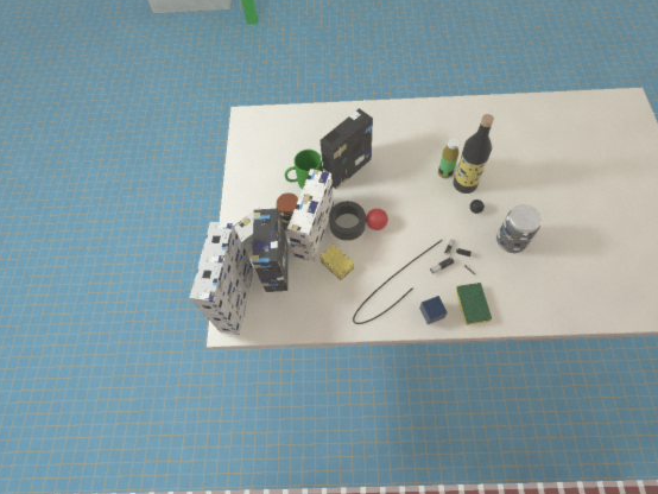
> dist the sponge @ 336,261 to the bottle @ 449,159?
1.5 ft
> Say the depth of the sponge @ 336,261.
4.5 ft
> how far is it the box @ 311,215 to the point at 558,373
4.7 ft
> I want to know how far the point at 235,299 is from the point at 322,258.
0.9 ft
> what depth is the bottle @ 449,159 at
4.7 ft
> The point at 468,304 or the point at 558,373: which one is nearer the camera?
the point at 468,304
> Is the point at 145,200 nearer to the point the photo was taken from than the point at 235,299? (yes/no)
no
